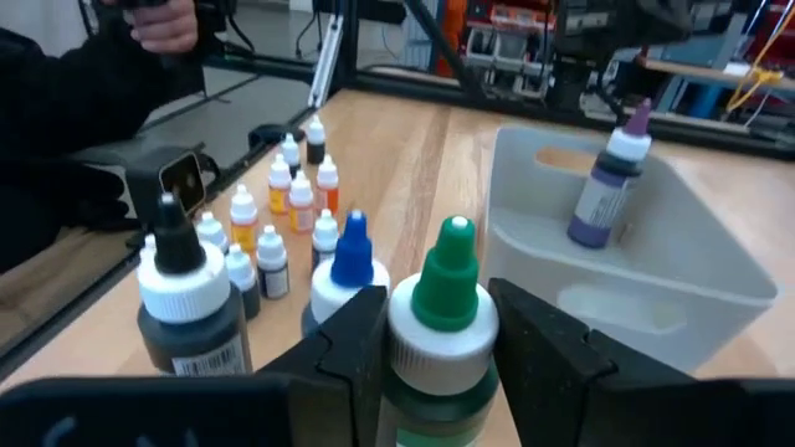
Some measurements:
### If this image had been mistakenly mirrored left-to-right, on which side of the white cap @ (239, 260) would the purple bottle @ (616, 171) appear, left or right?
left

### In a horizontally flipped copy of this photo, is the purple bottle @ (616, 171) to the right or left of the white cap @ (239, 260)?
left

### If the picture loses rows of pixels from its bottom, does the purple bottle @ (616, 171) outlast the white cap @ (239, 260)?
yes

